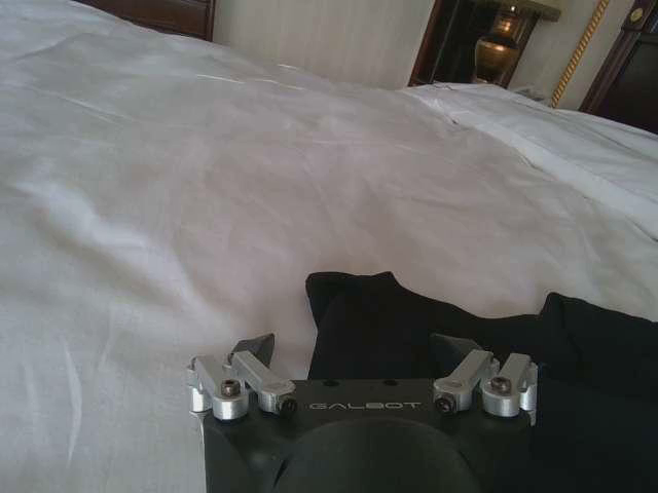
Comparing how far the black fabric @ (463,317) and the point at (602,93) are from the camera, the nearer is the black fabric @ (463,317).
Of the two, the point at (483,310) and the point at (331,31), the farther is the point at (331,31).
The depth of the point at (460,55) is 3.08 m.
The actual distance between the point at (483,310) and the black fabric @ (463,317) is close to 0.03 m.
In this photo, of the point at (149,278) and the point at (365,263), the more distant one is the point at (365,263).
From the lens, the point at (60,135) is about 0.34 m away.
